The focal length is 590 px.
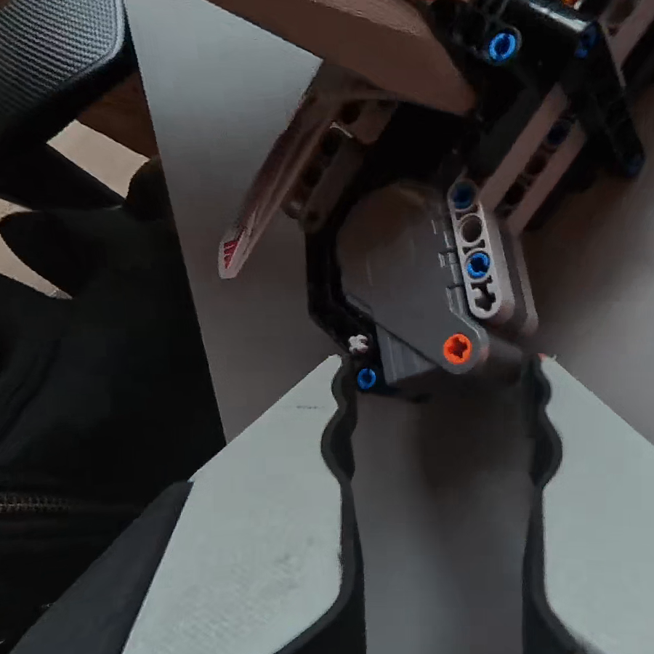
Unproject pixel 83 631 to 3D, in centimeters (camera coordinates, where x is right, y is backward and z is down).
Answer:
(-2.8, -7.2, 3.7)

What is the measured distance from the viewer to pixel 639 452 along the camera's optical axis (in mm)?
90

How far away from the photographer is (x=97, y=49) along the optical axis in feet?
1.227

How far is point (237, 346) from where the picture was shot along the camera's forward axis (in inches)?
8.53

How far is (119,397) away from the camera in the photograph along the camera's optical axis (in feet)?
0.875

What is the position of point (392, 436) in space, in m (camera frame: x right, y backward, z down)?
(0.020, -0.171, 0.033)

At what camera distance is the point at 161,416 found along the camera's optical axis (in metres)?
0.270

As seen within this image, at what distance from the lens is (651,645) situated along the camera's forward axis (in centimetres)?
5.7

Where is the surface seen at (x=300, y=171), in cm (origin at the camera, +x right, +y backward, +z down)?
(-0.4, -14.5, -3.4)

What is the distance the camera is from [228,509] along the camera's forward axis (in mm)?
89

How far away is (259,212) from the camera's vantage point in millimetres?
150

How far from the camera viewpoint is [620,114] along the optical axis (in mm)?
125
